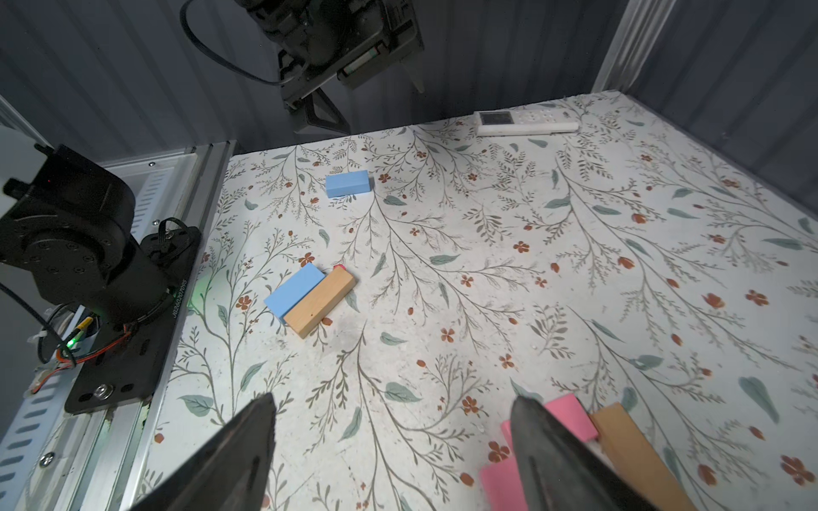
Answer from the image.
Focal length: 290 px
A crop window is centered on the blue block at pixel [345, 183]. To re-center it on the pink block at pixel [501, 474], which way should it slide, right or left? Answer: right
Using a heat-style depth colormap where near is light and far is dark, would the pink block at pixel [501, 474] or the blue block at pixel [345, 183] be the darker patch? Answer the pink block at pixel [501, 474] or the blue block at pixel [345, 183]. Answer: the blue block
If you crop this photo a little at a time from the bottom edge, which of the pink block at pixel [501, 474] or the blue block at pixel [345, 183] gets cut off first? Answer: the pink block
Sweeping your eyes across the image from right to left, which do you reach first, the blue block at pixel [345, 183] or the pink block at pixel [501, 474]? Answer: the pink block
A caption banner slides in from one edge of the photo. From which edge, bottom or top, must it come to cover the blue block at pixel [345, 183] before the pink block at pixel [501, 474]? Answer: top
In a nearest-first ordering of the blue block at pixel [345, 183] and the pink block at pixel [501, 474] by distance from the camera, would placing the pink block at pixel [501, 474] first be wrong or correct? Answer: correct
